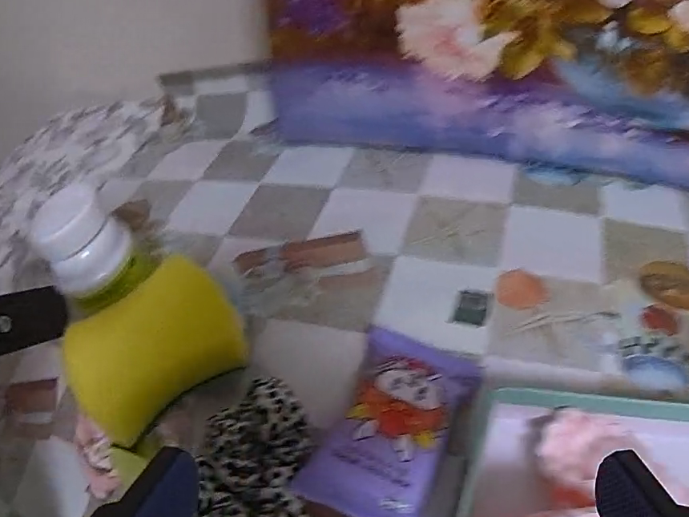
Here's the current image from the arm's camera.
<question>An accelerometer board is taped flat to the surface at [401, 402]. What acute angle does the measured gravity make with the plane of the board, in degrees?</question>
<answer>81°.</answer>
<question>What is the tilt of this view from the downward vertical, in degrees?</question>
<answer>44°.</answer>
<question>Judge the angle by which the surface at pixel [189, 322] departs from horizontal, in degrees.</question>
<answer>13°.</answer>
